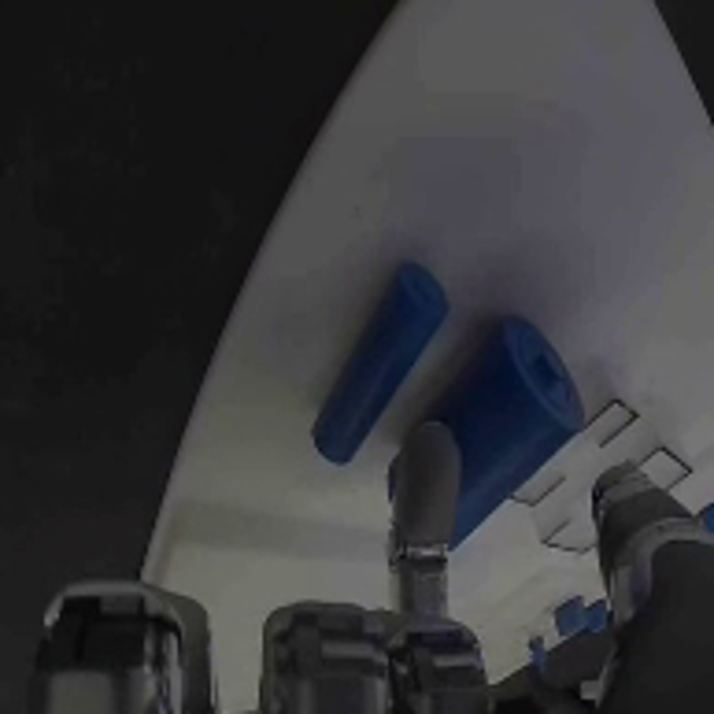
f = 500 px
- At what distance from the camera does the spot at [652, 201] appear?
- about 12.2cm
- So how far away from us is the spot at [160, 216] in this picture?
- about 11.3cm
- please estimate depth for the spot at [482, 94]
- about 10.3cm
- Distance from camera to the spot at [227, 49]: does it exceed 5cm?
- yes
- Checking: how far is the spot at [360, 172] from my camera right now?
- about 11.1cm
